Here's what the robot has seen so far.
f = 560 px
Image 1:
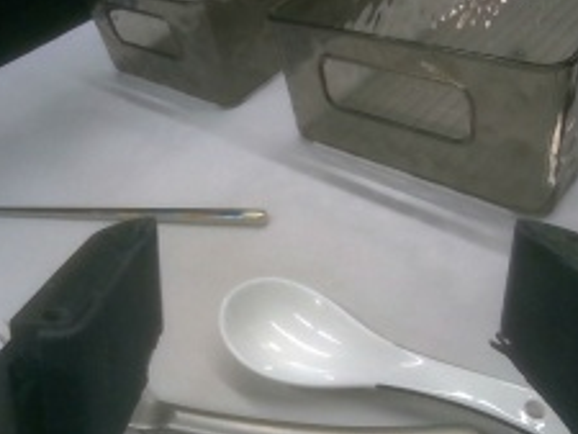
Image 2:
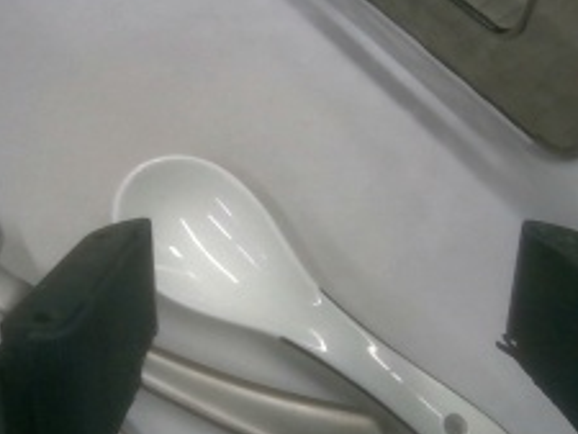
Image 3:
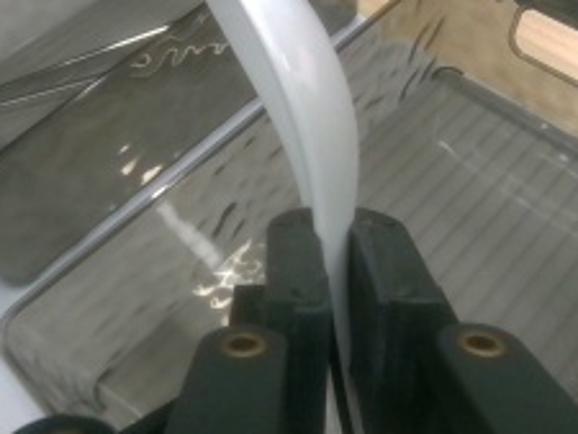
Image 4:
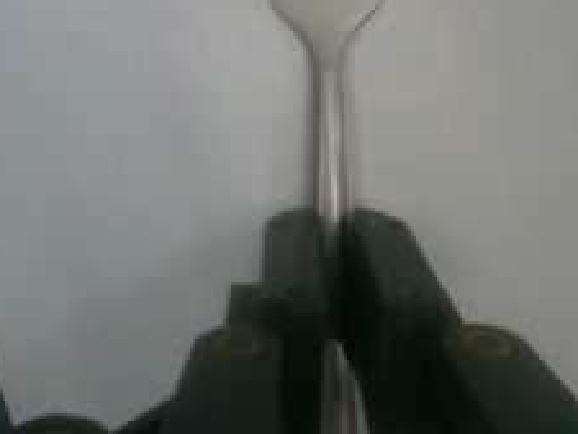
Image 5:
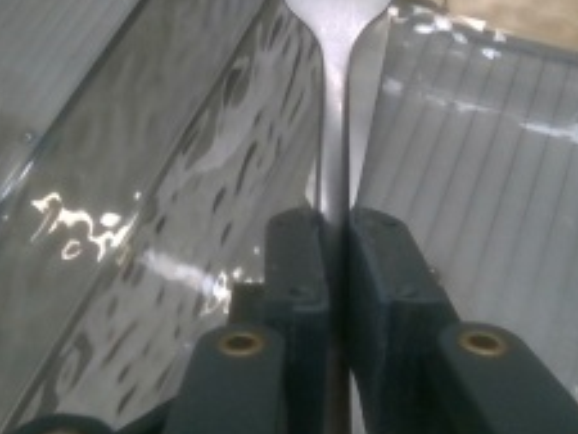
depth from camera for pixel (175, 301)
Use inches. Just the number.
7.4
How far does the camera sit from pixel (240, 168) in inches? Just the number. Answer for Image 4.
4.3
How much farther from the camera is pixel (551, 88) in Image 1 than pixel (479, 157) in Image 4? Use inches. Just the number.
3.8
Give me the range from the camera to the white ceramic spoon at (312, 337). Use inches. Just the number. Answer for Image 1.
8.4
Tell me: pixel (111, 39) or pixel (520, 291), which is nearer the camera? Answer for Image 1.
pixel (520, 291)
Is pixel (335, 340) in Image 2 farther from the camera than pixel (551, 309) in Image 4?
yes
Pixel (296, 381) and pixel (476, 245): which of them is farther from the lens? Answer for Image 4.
pixel (476, 245)
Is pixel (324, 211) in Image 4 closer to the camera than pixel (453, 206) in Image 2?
yes
